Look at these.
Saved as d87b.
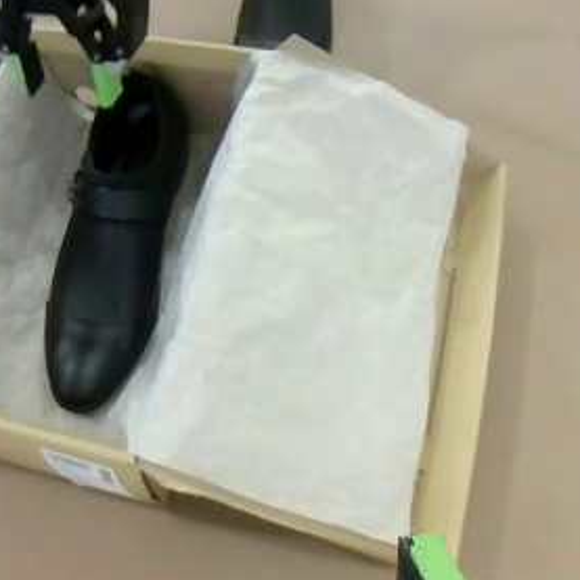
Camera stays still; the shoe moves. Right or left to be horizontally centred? Right
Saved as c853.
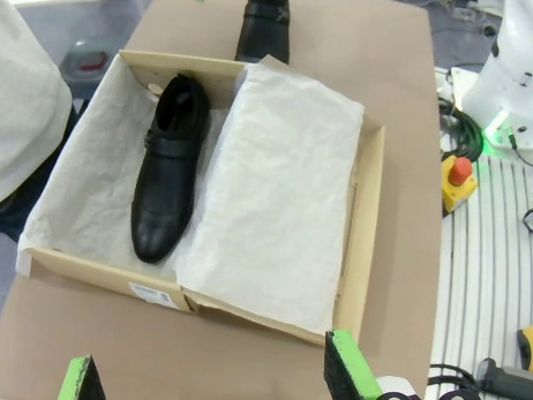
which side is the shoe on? Left
